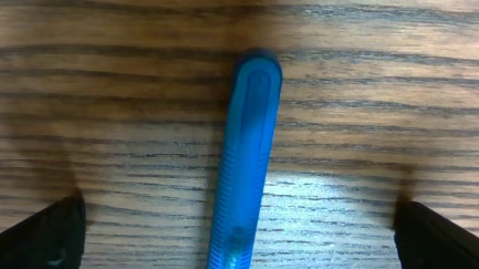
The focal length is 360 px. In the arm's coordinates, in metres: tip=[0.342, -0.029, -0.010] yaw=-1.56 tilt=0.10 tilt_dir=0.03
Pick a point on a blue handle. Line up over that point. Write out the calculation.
Blue handle: at (247, 165)
Where the gripper would land: (238, 214)
Gap right in the picture: about 0.002 m
Gap up in the picture: about 0.022 m
Picture right, in the arm's axes = (cos(yaw), sin(yaw)) = (cos(-1.56), sin(-1.56)) = (0.011, -1.000)
Picture up, in the arm's axes = (-sin(yaw), cos(yaw)) = (1.000, 0.011)
Move = gap right * picture right + gap up * picture up = 0.002 * (0.011, -1.000) + 0.022 * (1.000, 0.011) = (0.022, -0.002) m
Target = tip + move = (0.342, -0.029) + (0.022, -0.002) = (0.364, -0.031) m
Distance to move = sqrt(0.022^2 + (-0.002)^2) = 0.022 m
Lined up already (within 0.02 m)? 0.022 >= 0.02, so no
